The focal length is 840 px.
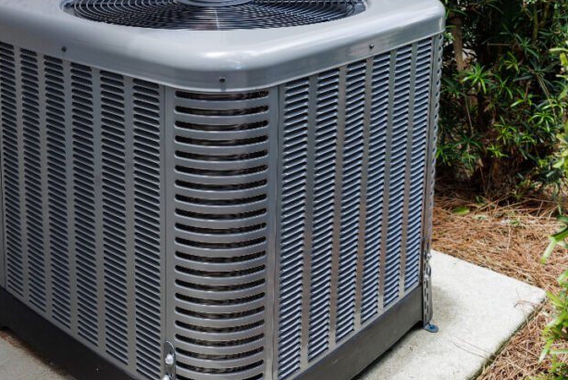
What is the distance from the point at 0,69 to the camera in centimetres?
208

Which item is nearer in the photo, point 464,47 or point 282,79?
point 282,79

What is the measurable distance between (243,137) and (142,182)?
259mm

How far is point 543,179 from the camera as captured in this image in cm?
338

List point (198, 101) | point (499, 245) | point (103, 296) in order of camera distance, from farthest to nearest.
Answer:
point (499, 245), point (103, 296), point (198, 101)

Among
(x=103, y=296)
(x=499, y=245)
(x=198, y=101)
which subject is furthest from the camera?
(x=499, y=245)

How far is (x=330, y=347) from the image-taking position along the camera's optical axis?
206 cm

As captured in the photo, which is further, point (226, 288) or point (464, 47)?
point (464, 47)

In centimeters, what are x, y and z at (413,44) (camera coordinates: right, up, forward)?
(32, 36, 208)

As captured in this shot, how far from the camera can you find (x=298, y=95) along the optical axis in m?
1.72

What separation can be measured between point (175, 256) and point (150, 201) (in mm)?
124

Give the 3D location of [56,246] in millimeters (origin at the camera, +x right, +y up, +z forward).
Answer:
(-544, -134, 2047)

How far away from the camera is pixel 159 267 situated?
5.85ft

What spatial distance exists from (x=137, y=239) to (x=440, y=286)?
1226 mm

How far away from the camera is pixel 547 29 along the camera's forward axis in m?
3.12

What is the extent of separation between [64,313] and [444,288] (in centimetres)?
121

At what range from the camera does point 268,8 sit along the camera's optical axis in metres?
2.10

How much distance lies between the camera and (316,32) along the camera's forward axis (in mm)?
1764

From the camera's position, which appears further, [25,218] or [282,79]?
[25,218]

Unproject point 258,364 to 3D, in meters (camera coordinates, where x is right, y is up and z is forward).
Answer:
(-0.05, -0.38, 1.85)

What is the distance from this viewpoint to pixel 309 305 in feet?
6.36

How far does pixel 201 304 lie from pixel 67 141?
0.49 meters

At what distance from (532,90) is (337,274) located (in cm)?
161
